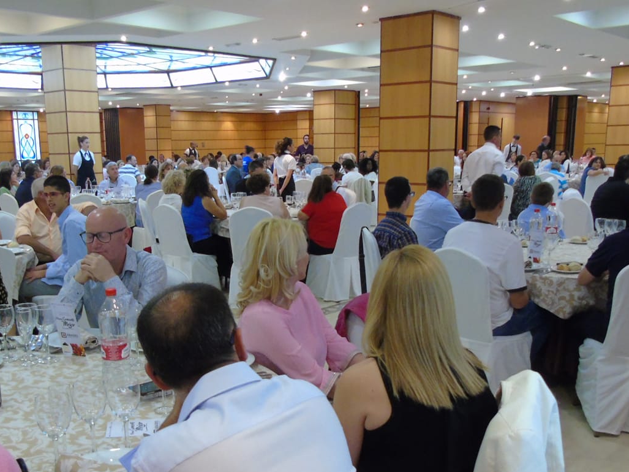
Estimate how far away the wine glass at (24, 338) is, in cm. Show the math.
Opposite edges: (25, 302), (25, 365)
True span ~ 23.0 cm
Span in the image = 365 - 302 = 63 px
Focal length ~ 700 px
Distance = focal length * true span / span in the image = 700 * 23.0 / 63 = 255.6 cm
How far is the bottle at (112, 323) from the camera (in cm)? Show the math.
Opposite edges: (109, 286), (116, 361)
True span ~ 23.3 cm
Span in the image = sqrt((116 - 109)**2 + (361 - 286)**2) = 75 px
Distance = focal length * true span / span in the image = 700 * 23.3 / 75 = 217.5 cm
